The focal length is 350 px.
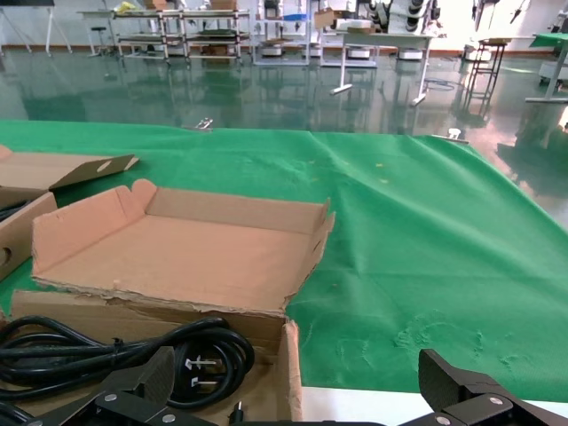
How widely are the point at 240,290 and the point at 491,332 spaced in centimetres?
22.0

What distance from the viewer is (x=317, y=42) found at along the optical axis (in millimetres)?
4289

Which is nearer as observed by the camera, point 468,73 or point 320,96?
point 320,96

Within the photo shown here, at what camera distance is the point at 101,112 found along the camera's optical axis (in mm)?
3112

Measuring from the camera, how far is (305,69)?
4.150m

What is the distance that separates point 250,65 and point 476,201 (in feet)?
14.467

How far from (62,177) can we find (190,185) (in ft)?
0.545

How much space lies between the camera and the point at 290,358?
0.690ft

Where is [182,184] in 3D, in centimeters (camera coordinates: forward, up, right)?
(52.6, 4.6, -15.7)

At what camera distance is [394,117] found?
2844 mm

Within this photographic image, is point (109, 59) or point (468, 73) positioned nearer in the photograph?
point (468, 73)

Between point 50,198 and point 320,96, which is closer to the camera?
point 50,198

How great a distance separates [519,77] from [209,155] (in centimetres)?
443.2

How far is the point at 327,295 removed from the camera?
0.336 m

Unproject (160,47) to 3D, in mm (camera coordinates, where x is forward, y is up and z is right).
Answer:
(4932, 2394, -1797)

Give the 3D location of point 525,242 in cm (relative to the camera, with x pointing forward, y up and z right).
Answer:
(39.9, -3.2, 27.9)

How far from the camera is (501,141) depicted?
2.438 metres

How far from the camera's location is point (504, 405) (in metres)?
0.096

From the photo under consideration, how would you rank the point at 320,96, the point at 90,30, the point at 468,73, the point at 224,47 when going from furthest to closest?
the point at 90,30, the point at 224,47, the point at 468,73, the point at 320,96

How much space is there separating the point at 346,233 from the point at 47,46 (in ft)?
20.160

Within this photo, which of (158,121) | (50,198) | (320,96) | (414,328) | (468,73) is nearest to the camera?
(414,328)

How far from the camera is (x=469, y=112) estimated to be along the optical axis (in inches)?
115.91

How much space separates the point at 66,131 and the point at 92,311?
1.944ft
